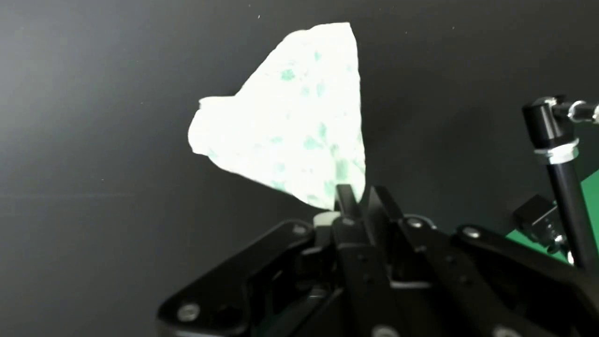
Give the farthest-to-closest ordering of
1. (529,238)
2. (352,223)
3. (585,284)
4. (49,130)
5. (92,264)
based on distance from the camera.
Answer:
(529,238)
(92,264)
(49,130)
(352,223)
(585,284)

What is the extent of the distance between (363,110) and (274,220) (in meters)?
0.177

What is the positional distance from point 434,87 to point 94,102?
37.0cm

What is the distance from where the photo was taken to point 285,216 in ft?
1.458

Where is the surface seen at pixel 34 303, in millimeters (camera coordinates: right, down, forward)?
(-323, 161, 417)

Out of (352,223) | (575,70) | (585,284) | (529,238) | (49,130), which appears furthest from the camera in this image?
(529,238)

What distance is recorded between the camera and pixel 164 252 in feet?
1.402

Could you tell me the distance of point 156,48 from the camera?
33.0 cm

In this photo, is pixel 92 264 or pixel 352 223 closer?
pixel 352 223

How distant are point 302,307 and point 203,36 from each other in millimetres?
295

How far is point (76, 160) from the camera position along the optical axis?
1.174 feet

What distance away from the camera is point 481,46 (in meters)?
0.401

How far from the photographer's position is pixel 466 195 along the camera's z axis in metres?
0.493

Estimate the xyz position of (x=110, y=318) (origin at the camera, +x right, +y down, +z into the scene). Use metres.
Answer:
(-0.251, 0.194, 0.451)

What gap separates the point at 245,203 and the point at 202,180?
0.060 meters

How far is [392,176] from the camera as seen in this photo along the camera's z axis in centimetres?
45.2

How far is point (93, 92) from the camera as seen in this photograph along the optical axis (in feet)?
1.096

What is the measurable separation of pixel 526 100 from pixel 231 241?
42.2 centimetres

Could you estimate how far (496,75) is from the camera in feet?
1.382

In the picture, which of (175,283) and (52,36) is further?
(175,283)

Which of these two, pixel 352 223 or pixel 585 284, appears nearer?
pixel 585 284

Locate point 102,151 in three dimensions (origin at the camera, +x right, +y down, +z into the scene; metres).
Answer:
(-0.208, -0.020, 0.359)

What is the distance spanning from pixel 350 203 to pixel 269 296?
0.057 metres
